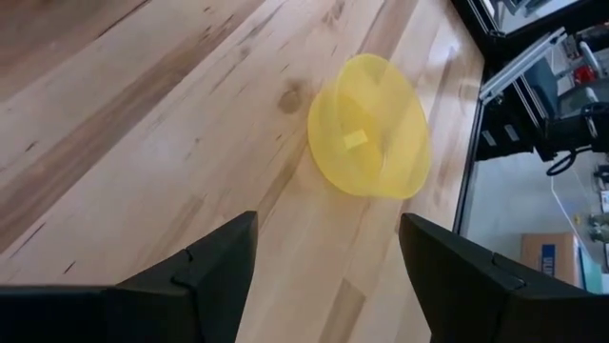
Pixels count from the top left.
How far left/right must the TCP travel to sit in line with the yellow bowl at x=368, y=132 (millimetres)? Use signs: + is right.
+49
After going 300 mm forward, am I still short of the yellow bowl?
No.
